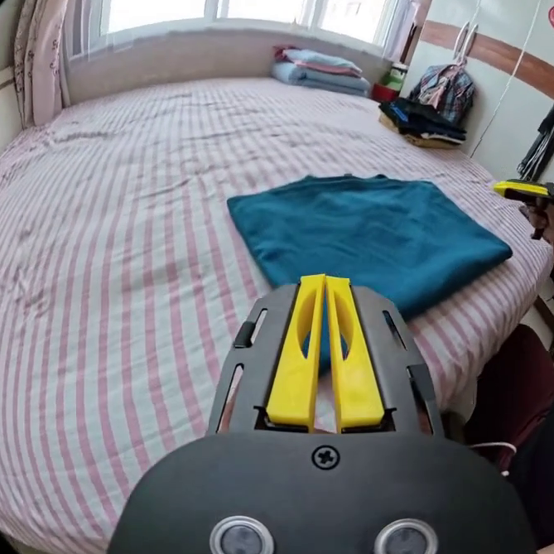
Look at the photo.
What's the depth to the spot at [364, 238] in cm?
41.0 centimeters
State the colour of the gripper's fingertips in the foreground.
The gripper's fingertips are bright yellow.
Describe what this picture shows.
A dark gripper with yellow fingers is held over a bed with a pink-and-white striped cover, where a folded teal cloth lies in front of it, with stacks of folded fabric near the window and wall.
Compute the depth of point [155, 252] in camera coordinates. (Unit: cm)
37.7 centimeters
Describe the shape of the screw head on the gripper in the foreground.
Round with a cross-shaped recess.
